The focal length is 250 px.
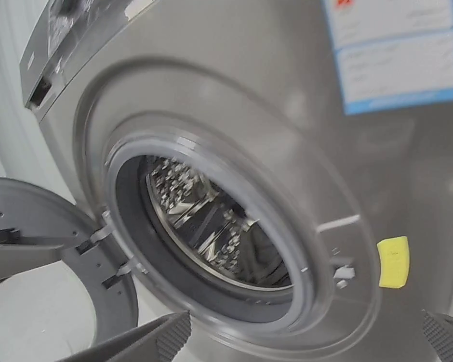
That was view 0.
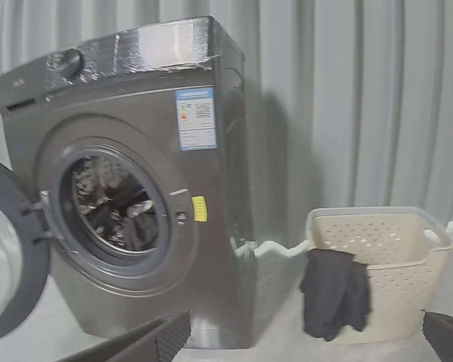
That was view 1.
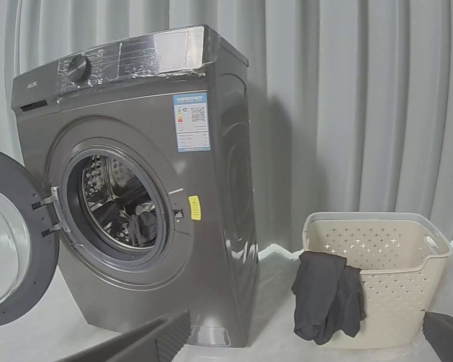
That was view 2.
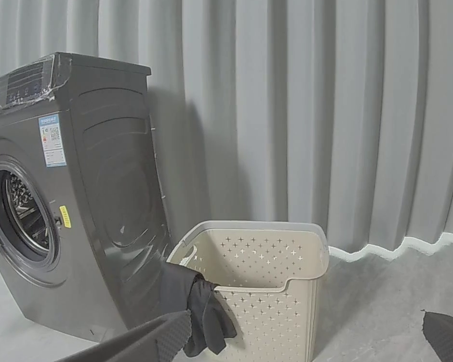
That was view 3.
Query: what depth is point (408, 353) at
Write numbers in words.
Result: Twenty inches
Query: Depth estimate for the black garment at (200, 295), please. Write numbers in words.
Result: Twenty-one inches
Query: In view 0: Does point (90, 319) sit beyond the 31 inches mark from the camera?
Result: No
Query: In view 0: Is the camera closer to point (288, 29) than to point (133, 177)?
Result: Yes
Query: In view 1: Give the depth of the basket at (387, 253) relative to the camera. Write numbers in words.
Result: Twenty-eight inches
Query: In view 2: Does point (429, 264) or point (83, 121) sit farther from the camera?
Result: Point (83, 121)
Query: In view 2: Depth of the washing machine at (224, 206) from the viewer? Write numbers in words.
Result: Twenty-two inches
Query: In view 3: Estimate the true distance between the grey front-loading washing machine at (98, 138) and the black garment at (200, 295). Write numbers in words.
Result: Eighteen inches
